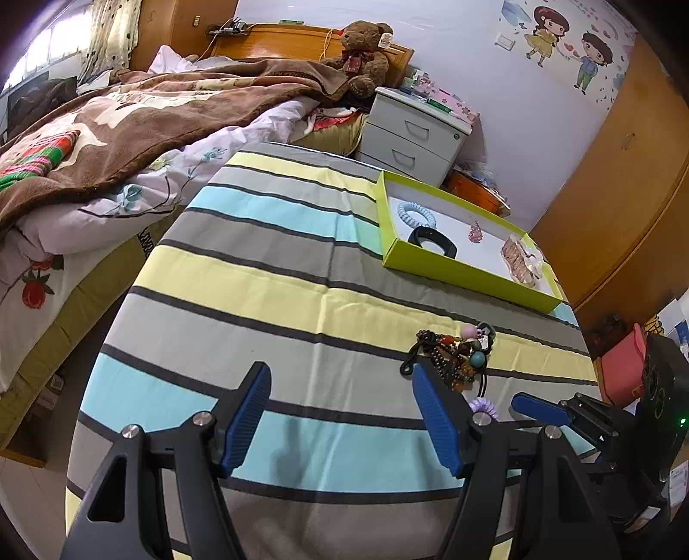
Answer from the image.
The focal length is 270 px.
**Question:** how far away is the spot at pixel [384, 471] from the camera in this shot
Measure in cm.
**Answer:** 13.4

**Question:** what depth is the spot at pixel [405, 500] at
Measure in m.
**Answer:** 0.124

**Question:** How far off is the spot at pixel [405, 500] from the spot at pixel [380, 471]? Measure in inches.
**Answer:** 1.1

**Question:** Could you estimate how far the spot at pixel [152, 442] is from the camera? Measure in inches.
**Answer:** 2.5

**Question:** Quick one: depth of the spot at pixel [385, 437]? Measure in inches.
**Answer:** 5.9

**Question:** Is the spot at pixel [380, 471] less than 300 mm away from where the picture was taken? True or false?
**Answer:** true

